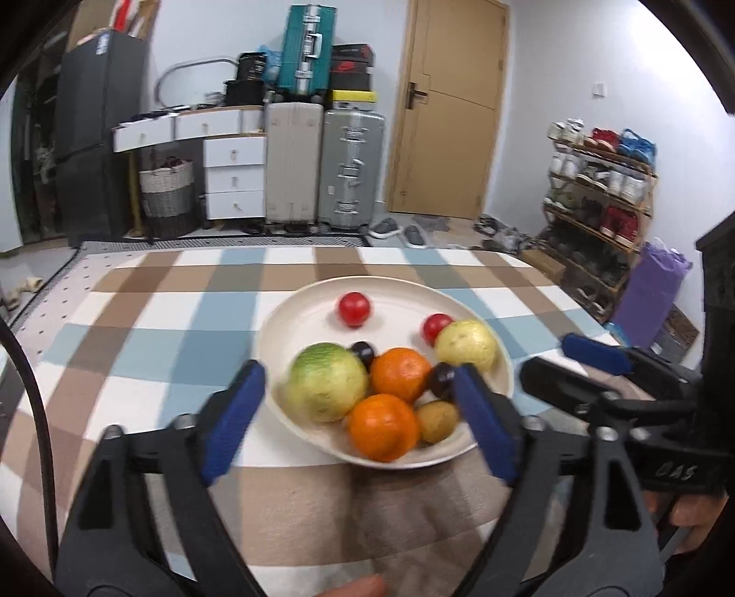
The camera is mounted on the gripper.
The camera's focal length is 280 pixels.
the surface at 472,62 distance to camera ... 1.762 metres
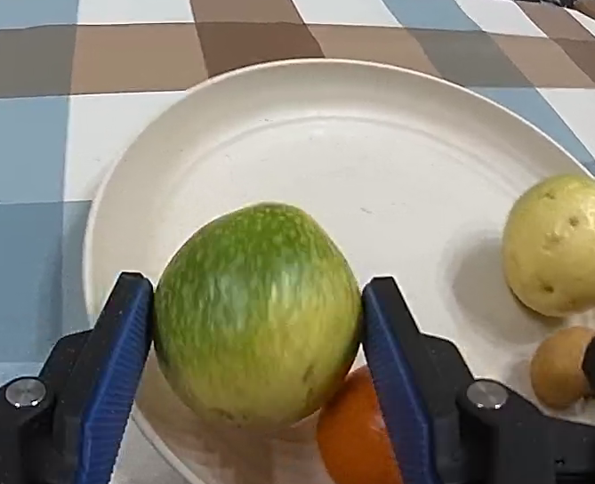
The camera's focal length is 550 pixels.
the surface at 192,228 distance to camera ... 0.202 metres
